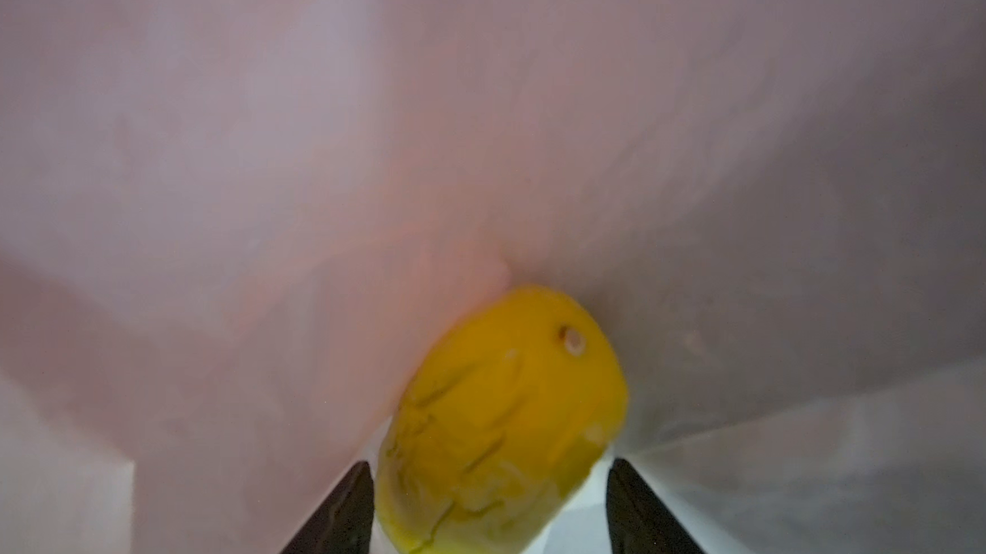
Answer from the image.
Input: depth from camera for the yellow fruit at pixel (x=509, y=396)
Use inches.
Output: 3.0 in
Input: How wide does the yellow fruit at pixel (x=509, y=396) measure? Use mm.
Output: 42 mm
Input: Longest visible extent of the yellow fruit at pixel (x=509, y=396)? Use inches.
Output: 2.8 in
